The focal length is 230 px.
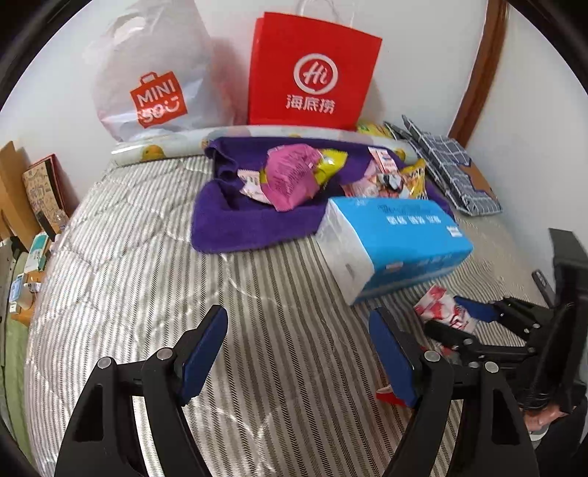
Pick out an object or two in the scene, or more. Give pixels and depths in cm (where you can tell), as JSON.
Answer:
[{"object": "cluttered wooden bedside stand", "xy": [25, 235]}, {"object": "purple towel", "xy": [239, 219], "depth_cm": 20.0}, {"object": "plaid cloth", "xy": [448, 165]}, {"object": "red paper bag", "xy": [312, 69], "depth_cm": 33.5}, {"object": "white plastic shopping bag", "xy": [154, 73]}]

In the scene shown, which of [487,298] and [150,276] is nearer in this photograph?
[150,276]

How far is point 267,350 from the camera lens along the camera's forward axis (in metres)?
0.151

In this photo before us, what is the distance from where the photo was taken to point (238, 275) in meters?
0.199

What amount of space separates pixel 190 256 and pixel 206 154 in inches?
8.03

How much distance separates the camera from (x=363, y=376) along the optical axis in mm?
143

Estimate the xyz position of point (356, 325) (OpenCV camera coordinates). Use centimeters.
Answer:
(5.2, 7.3, 17.6)

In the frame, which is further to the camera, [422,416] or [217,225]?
[217,225]

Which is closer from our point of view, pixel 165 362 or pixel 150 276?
pixel 165 362

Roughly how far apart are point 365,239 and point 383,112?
0.548m

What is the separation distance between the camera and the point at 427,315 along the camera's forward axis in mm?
164

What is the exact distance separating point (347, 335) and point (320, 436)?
8.5 cm

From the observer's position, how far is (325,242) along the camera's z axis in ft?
0.735

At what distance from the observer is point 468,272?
249 millimetres

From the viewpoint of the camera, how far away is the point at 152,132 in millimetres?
307

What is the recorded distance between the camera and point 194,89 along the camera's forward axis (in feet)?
0.929

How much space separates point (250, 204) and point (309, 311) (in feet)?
0.468

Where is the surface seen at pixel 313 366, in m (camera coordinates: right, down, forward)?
(0.014, 0.093, 0.146)
